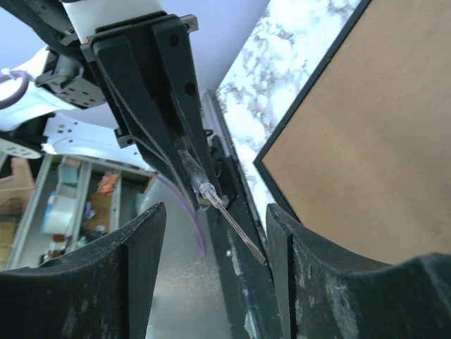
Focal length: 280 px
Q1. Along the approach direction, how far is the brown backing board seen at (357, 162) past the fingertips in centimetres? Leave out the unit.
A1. 13.7

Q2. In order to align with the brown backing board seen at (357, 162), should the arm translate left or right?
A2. right

